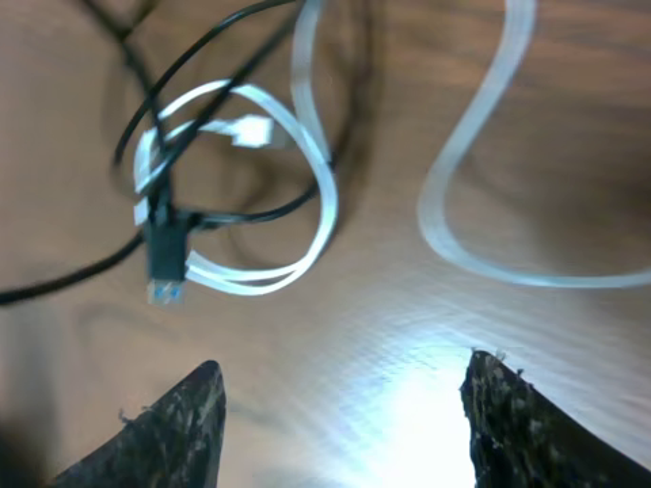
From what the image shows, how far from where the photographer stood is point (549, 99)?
0.161 meters

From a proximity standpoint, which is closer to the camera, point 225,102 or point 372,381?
point 372,381

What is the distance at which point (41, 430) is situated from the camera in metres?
0.372

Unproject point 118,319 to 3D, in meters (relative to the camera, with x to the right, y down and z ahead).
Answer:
(-0.146, 0.053, 0.312)

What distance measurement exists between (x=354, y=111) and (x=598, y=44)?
0.101 metres

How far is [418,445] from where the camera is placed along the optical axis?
18.3cm

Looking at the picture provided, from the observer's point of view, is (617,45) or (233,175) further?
(233,175)

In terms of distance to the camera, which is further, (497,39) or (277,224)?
(277,224)

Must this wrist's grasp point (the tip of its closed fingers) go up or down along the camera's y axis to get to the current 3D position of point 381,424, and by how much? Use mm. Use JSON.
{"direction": "down", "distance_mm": 45}

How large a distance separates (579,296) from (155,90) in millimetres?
280

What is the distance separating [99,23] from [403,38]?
0.273 metres

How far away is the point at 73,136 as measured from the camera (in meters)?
0.361

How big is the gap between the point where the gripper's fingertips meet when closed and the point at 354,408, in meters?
0.114

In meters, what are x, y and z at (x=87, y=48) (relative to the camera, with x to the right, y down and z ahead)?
(-0.192, -0.158, 0.355)

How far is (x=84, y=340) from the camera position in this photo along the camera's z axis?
337 mm

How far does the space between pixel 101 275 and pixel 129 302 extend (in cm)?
4.2

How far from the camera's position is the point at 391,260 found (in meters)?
0.194

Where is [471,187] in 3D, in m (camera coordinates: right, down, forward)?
(0.059, -0.023, 0.176)

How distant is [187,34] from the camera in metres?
0.284

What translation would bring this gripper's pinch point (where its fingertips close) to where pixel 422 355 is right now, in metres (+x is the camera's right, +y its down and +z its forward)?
(0.039, 0.012, 0.089)

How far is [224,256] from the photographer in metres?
0.254

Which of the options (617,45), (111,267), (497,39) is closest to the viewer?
(617,45)

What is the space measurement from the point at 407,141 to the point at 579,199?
7.3cm

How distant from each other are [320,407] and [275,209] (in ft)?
0.335

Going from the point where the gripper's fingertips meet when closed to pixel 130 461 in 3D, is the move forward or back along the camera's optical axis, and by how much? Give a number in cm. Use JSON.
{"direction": "back", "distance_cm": 3.6}

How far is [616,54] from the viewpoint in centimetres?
14.9

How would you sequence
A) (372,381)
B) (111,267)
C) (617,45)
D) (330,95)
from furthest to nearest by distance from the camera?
1. (111,267)
2. (330,95)
3. (372,381)
4. (617,45)
